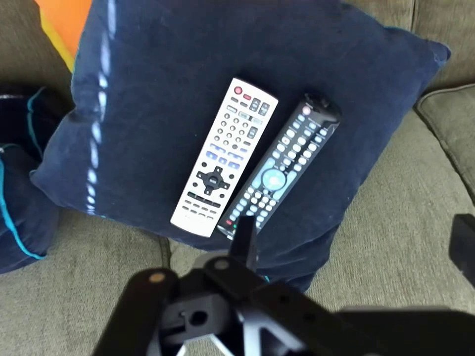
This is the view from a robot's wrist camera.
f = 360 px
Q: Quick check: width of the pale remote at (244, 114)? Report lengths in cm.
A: 5.0 centimetres
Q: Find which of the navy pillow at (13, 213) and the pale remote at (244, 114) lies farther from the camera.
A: the navy pillow
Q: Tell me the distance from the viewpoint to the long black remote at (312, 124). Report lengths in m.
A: 0.377 metres
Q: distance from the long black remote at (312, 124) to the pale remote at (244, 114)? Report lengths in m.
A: 0.071 metres
